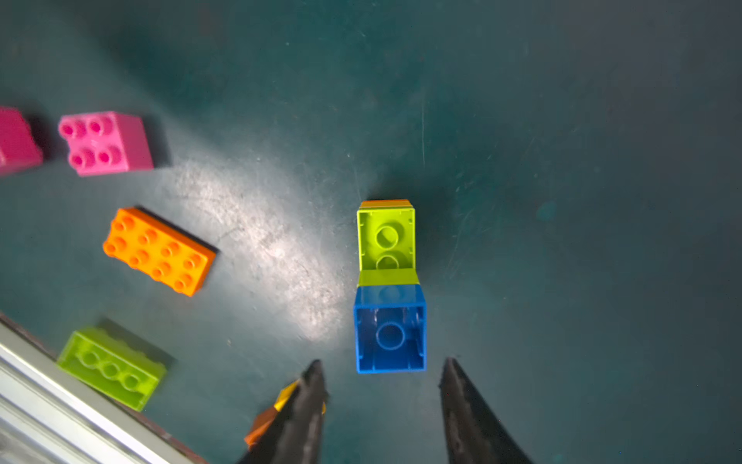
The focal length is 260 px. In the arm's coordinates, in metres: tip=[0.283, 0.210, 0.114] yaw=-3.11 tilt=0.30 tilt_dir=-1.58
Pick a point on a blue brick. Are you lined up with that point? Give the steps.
Blue brick: at (389, 329)
Spot straight below the gripper: (379, 329)
Error right in the picture ≈ 0.005 m
Error up in the picture ≈ -0.001 m
Picture right, in the arm's axes = (cos(yaw), sin(yaw)) = (cos(-3.11), sin(-3.11)) = (-1.000, -0.032)
Picture up, in the arm's axes = (-sin(yaw), cos(yaw)) = (0.032, -1.000)
Move = error right × picture right + error up × picture up = 0.005 × (-1.000, -0.032) + (-0.001) × (0.032, -1.000) = (-0.005, 0.001) m
Goal = tip + move = (0.283, 0.210) + (-0.005, 0.001) = (0.278, 0.211) m
Length of the move = √((-0.005)² + 0.001²) = 0.005 m
Lined up (within 0.02 m)? 0.005 < 0.02, so yes
